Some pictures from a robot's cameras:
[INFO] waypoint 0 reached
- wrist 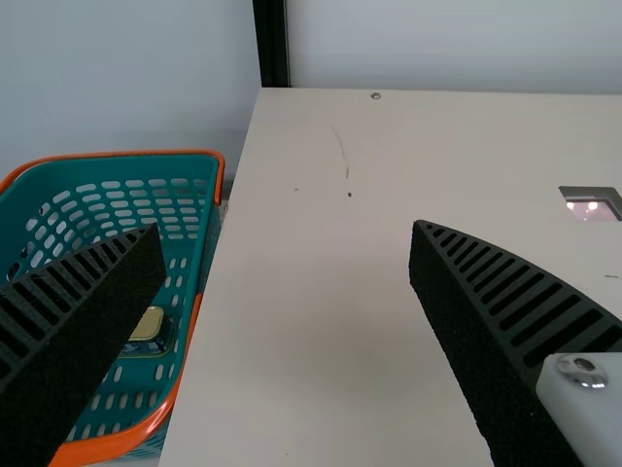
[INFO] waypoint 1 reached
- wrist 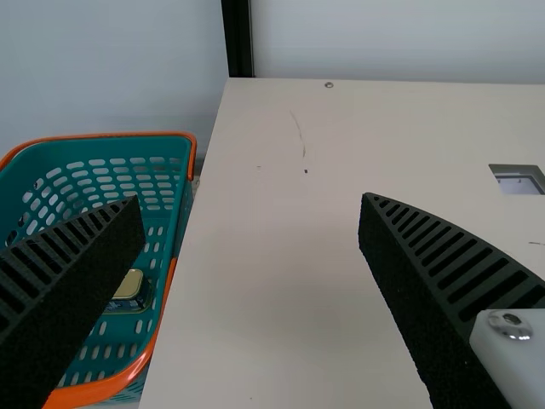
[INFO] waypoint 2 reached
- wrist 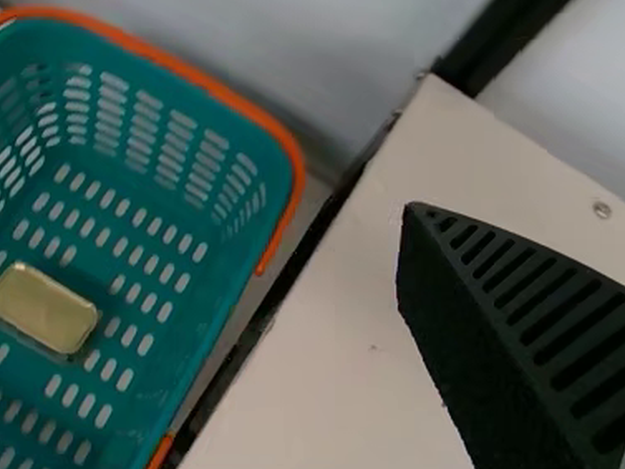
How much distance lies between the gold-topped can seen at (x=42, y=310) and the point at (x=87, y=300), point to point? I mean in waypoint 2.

54 mm

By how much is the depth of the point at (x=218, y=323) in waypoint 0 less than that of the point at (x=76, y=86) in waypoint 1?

310 mm

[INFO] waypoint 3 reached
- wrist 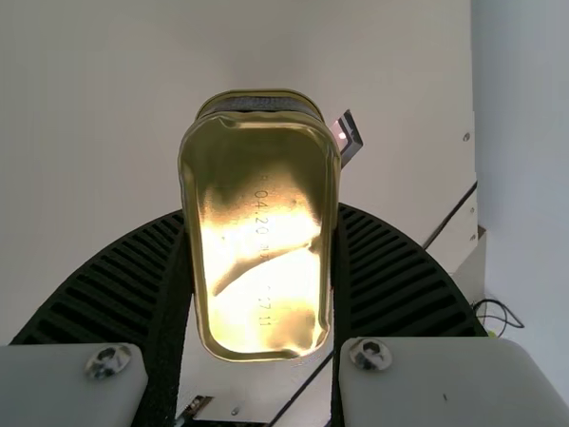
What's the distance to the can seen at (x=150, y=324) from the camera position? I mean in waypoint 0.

497 mm

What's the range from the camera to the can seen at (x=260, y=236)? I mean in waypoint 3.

116 mm

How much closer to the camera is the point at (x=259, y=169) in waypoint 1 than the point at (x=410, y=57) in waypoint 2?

169 mm

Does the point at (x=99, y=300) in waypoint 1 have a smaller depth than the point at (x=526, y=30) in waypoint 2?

Yes

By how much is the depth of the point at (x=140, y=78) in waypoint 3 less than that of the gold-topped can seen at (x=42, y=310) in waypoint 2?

296 mm

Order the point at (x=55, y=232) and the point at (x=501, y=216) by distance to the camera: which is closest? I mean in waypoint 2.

The point at (x=501, y=216)

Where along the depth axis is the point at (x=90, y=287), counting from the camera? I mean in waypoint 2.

593 mm

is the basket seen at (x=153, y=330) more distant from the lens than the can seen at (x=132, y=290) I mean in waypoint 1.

No

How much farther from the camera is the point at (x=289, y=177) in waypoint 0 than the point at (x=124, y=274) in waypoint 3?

336 mm

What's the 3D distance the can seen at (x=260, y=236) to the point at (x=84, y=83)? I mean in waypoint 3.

177 mm

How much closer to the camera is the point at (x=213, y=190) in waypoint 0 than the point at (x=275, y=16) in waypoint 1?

70 mm

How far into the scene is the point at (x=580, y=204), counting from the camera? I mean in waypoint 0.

400 mm

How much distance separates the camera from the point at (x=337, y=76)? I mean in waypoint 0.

592 mm

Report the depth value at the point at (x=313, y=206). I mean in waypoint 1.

376 mm

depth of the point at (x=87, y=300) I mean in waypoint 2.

585 mm

